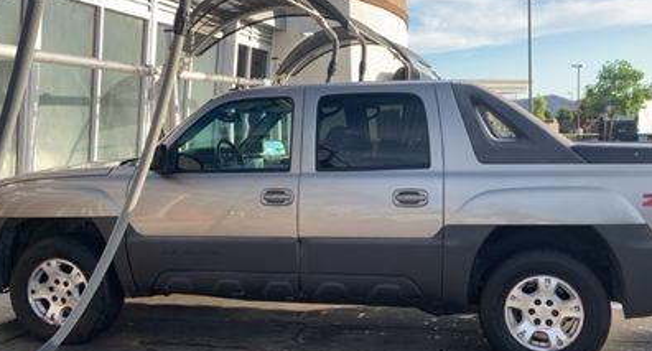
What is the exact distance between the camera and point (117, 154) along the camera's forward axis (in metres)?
12.9

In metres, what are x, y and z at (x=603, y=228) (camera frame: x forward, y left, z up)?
(4.80, -1.75, -0.33)

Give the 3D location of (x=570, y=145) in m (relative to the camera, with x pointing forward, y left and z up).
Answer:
(5.00, -1.60, 0.19)

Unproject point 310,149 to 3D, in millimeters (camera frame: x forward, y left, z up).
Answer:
(5349, 106, 181)

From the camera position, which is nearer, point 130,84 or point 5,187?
point 5,187

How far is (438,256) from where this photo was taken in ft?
16.5

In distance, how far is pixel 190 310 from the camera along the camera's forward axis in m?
6.93

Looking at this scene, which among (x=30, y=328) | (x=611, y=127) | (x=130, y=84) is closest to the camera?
(x=30, y=328)

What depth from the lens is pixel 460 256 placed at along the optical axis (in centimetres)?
500

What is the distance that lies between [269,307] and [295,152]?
213 centimetres

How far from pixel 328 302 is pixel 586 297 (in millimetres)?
1735

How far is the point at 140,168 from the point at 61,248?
1.03 metres

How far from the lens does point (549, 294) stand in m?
4.92

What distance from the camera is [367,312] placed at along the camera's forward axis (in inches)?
265

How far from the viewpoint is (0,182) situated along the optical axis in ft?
20.0

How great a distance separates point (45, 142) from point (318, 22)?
4221mm

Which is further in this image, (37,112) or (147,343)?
(37,112)

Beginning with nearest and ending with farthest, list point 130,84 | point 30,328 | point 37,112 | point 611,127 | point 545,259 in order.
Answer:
point 545,259
point 30,328
point 37,112
point 130,84
point 611,127

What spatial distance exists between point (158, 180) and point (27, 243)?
49.9 inches

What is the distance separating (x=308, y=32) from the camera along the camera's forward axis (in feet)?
59.8

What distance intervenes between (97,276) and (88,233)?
0.93 metres

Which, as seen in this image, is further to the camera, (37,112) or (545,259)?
(37,112)

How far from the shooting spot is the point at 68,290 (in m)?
5.77
